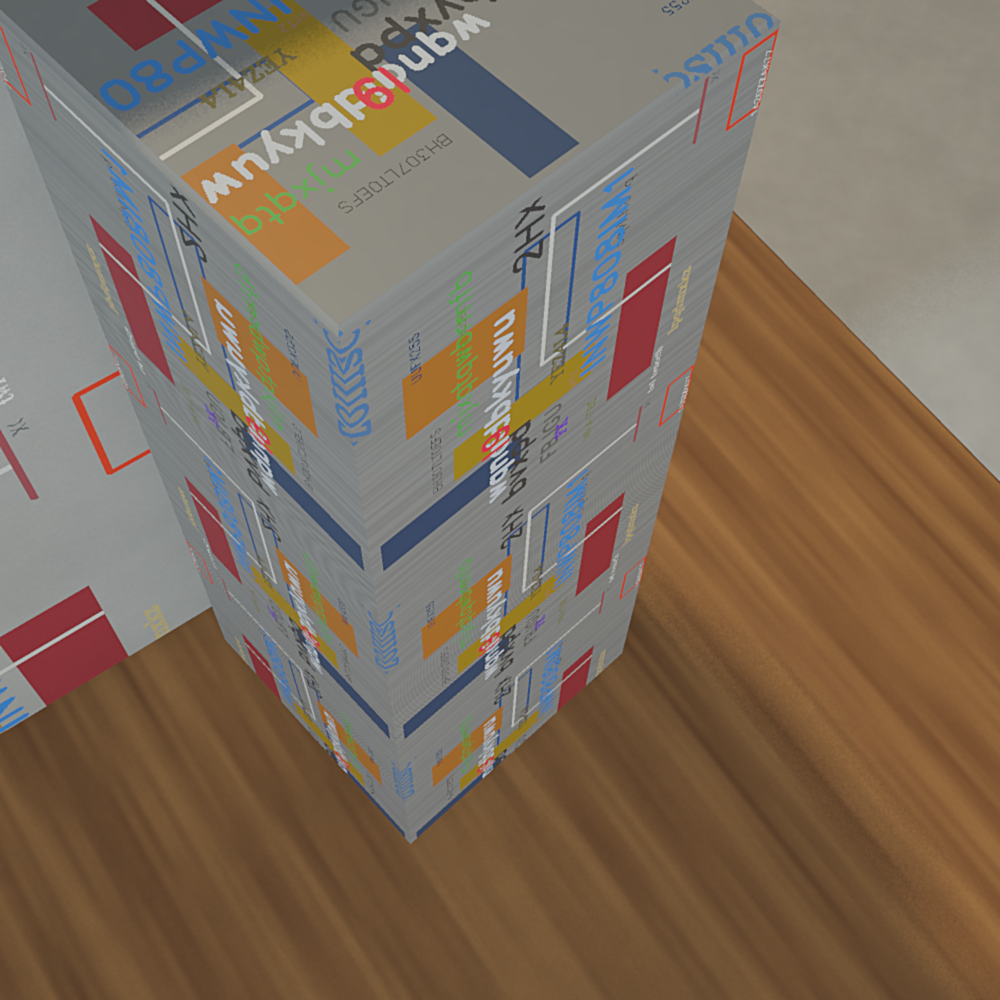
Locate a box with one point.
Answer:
(402, 325)

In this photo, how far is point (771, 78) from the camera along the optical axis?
1450mm

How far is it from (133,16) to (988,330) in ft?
4.068

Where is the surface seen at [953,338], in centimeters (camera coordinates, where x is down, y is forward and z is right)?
(-15.2, 129.0, 42.7)

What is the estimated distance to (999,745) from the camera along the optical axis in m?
0.342

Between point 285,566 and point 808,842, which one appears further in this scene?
point 808,842

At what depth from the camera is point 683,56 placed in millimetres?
167

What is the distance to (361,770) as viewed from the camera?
12.37 inches

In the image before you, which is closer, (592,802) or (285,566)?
(285,566)

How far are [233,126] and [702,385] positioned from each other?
249 mm

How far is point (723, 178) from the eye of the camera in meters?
0.192

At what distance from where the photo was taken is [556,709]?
1.118 ft

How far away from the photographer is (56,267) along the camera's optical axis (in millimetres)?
231

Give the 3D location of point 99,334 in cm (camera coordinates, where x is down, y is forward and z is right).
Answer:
(-3.0, 25.0, -7.3)

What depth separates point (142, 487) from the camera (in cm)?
29.5

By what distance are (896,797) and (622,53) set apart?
22.6 cm

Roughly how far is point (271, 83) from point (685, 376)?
0.327 ft

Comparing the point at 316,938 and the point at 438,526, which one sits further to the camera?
the point at 316,938
